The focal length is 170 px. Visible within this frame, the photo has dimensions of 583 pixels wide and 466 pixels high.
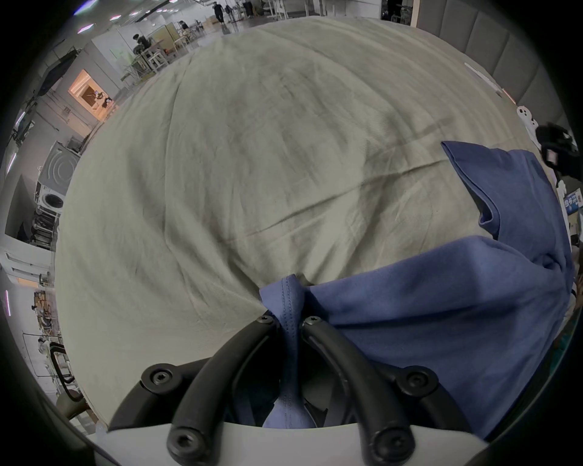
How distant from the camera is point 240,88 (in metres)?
0.136

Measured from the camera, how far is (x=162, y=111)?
0.527ft

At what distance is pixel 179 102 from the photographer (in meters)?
0.150
